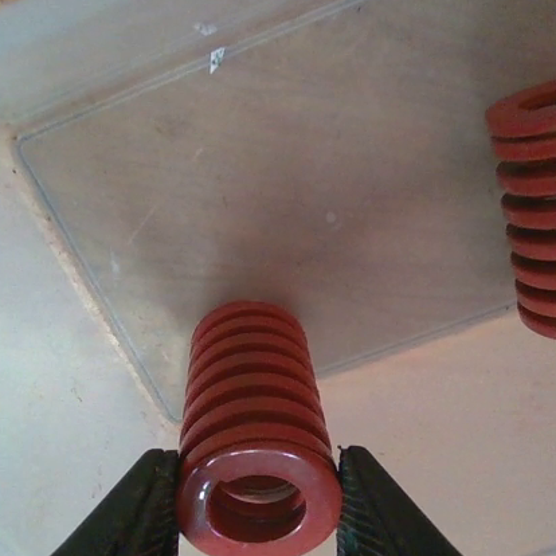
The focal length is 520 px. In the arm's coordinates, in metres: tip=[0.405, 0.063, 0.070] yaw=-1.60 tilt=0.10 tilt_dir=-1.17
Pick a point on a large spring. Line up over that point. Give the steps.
Large spring: pixel (257, 417)
Where the gripper would land: (259, 471)
Error right in the picture ≈ 0.000 m
Error up in the picture ≈ 0.011 m
Picture right, in the arm's axes = (cos(yaw), sin(yaw)) = (cos(-1.60), sin(-1.60)) = (-0.029, -1.000)
Picture up, in the arm's axes = (-sin(yaw), cos(yaw)) = (1.000, -0.029)
Move = error right · picture right + error up · picture up = 0.000 · (-0.029, -1.000) + 0.011 · (1.000, -0.029) = (0.011, 0.000) m
New position = tip + move = (0.405, 0.063) + (0.011, 0.000) = (0.416, 0.063) m
Length of the move = √(0.011² + 0.000²) = 0.011 m
Lined up before the move (within 0.02 m)? 0.011 < 0.02, so yes
